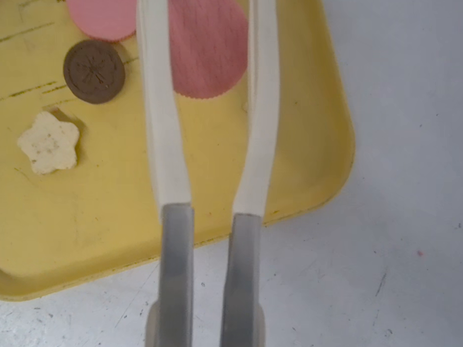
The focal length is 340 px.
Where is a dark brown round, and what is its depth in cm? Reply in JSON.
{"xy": [95, 75], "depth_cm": 17.5}
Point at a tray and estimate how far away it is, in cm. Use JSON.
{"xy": [36, 234], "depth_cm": 18.0}
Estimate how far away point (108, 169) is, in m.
0.182
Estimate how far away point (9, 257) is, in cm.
17.9
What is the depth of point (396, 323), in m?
0.200
